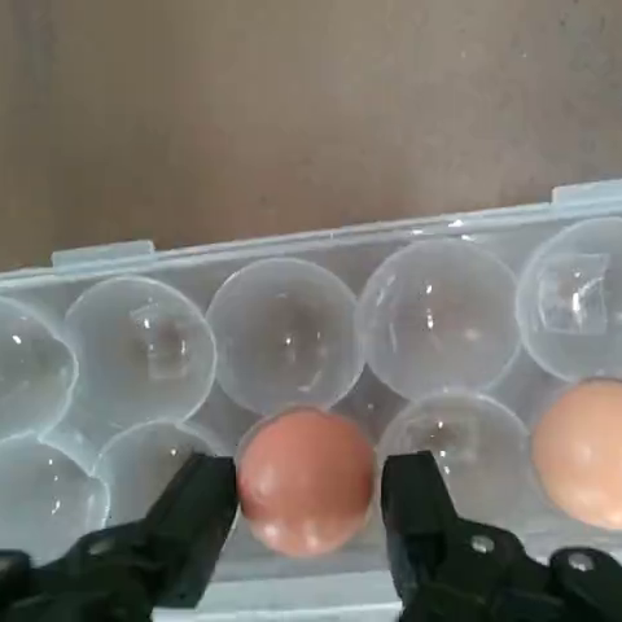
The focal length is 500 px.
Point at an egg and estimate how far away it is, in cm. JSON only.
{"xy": [307, 481], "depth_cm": 12.2}
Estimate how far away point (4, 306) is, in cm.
15.6
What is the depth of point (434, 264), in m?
0.152
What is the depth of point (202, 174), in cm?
17.3
